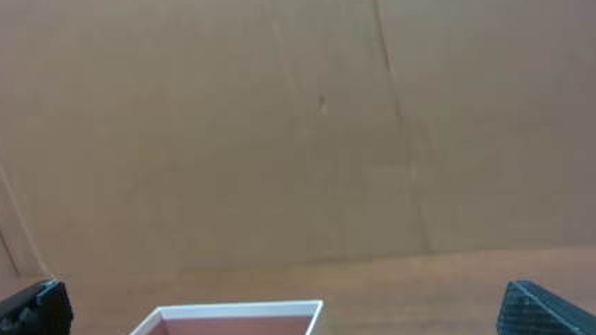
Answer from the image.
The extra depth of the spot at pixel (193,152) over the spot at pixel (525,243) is 0.127 metres.
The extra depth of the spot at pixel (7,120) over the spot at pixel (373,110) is 0.238 metres.
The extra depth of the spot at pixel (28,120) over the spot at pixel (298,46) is 0.215 metres.
